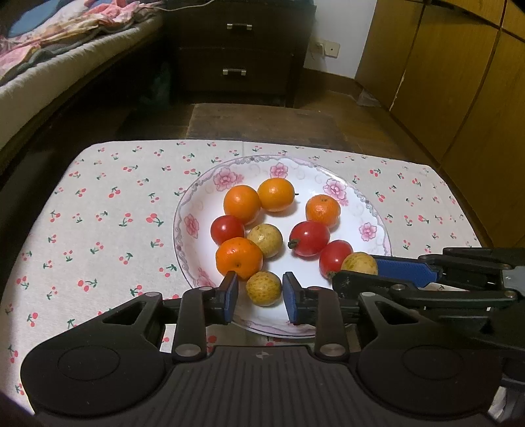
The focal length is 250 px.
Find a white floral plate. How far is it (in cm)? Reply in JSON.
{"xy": [361, 227], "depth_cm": 22.3}
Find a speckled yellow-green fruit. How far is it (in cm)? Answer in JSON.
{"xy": [263, 286], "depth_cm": 16.1}
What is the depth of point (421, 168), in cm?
34.6
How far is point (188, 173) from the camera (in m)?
0.27
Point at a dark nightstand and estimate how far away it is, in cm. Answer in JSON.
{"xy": [236, 51], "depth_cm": 77.3}
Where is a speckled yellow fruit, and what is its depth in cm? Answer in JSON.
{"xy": [266, 236], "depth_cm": 18.9}
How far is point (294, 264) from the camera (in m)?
0.20
